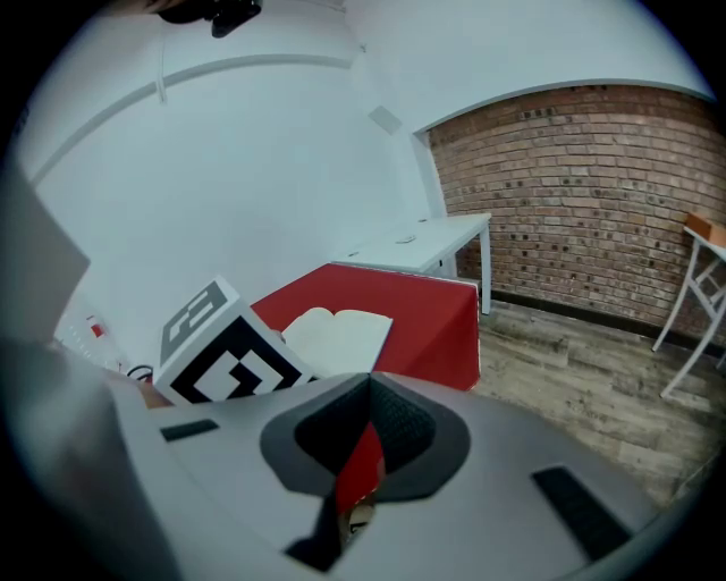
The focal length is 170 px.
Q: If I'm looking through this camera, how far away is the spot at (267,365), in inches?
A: 3.6 inches, roughly.
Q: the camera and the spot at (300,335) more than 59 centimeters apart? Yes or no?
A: No.
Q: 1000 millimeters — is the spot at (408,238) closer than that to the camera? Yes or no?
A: Yes.
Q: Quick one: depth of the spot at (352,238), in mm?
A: Depth: 1057 millimeters.
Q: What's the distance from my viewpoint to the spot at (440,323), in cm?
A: It's about 29.0 centimeters away.
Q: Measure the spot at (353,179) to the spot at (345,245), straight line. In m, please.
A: They're about 0.436 meters apart.
